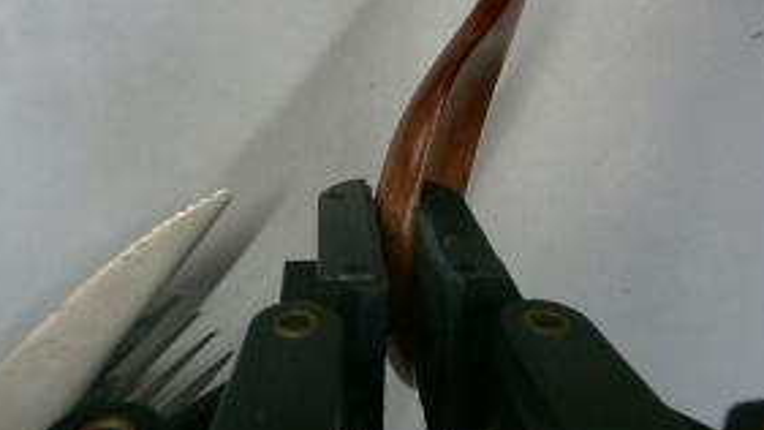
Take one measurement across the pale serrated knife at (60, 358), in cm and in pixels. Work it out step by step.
True size ≈ 1.6 cm
Edge pixels: (33, 333), (90, 385)
Size in the image = sqrt((90 - 33)^2 + (385 - 333)^2) = 77 px
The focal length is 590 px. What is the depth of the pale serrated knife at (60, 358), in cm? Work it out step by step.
Distance from the camera = focal length * true size / size in the image = 590 * 1.6 / 77 = 12.3 cm
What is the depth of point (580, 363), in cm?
6.2
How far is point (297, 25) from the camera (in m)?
0.161
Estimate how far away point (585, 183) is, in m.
0.155
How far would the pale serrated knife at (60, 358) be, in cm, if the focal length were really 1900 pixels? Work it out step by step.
Distance from the camera = focal length * true size / size in the image = 1900 * 1.6 / 77 = 39.5 cm
